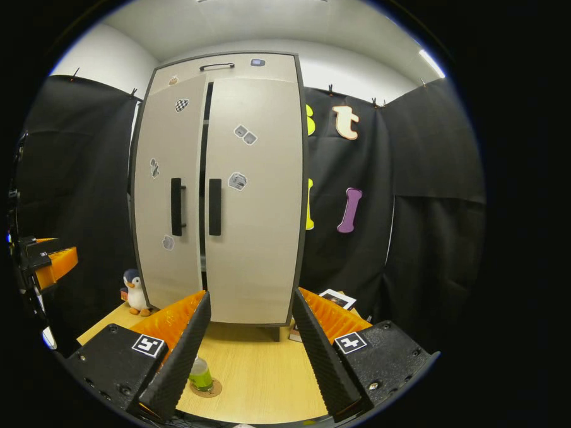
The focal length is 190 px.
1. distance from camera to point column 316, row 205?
Around 43.7 in
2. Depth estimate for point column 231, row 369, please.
Around 13.8 in
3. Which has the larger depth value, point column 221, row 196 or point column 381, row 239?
Point column 381, row 239
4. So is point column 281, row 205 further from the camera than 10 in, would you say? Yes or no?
Yes
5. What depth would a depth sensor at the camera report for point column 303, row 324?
Around 4.4 in
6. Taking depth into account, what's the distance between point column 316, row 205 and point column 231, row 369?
Around 39.4 in
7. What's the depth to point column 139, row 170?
Around 17.0 in
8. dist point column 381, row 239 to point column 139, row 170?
Around 52.6 in
